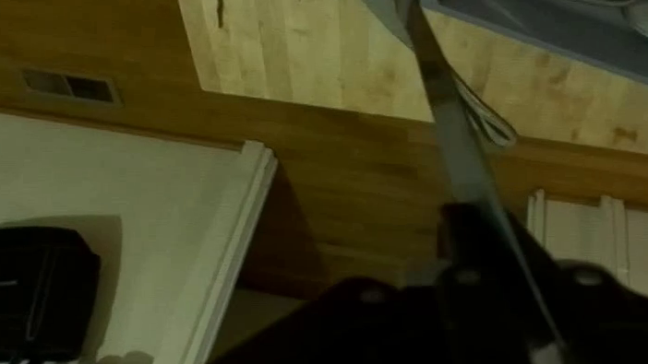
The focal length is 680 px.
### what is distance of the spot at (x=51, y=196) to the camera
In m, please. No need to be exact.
Around 2.18 meters

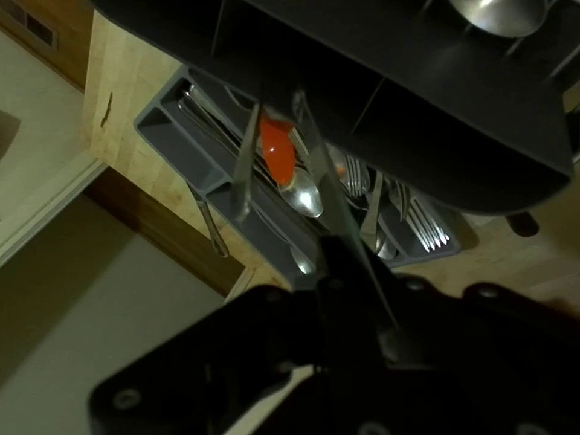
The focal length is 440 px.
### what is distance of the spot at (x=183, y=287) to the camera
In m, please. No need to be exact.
Around 2.96 meters

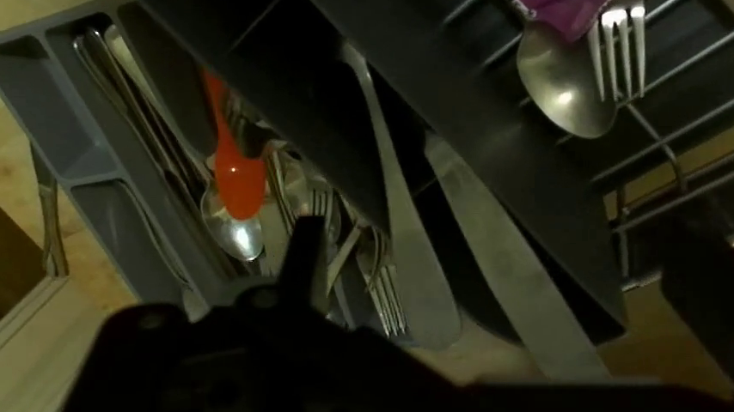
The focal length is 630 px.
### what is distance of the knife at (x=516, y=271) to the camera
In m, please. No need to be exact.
Around 0.23 meters

